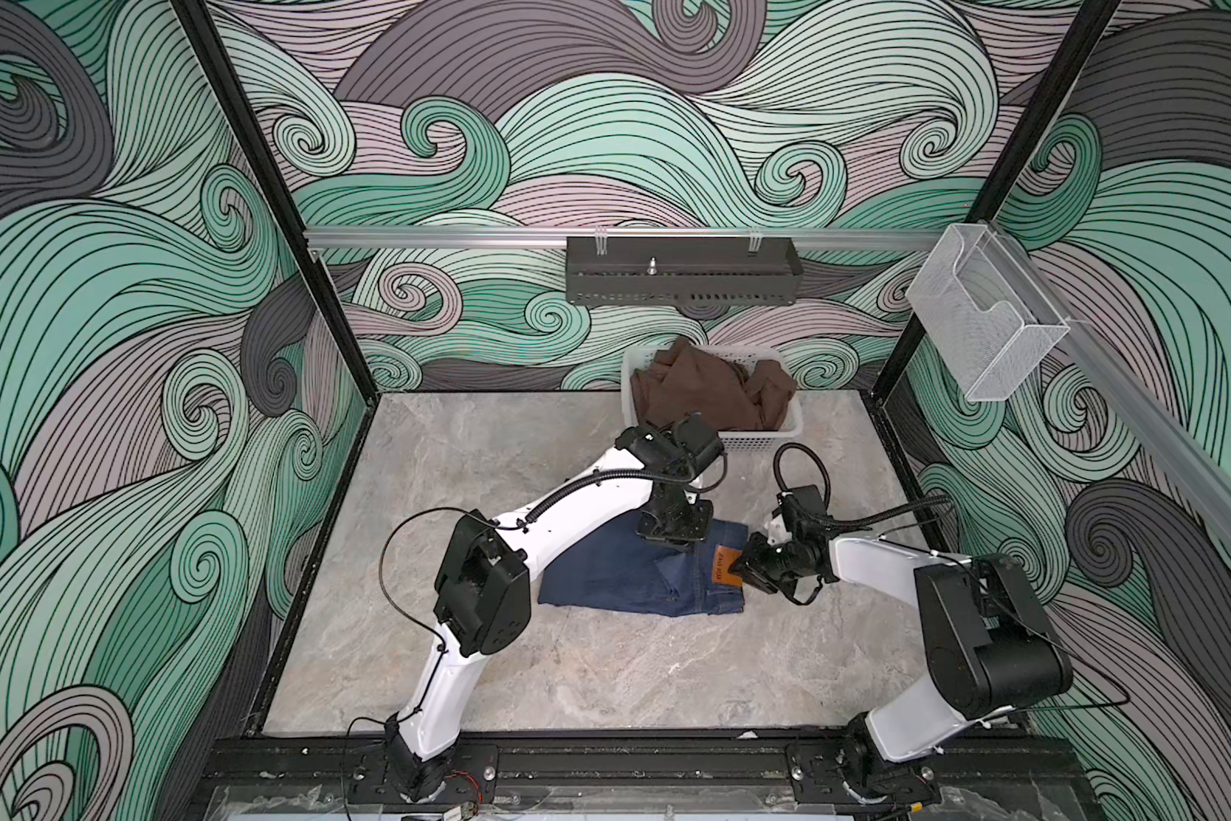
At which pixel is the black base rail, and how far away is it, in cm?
(504, 770), 75.5 cm
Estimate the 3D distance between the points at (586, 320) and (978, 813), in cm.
102.5
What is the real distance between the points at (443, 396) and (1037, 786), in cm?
123.7
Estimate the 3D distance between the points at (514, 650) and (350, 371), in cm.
73.0
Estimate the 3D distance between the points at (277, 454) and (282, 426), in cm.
5.1
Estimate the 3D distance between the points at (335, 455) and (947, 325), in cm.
122.8
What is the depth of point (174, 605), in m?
0.710
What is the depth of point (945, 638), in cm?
48.0
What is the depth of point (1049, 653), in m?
0.464
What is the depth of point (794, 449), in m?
0.916
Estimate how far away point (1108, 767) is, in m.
0.721
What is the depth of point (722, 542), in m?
0.967
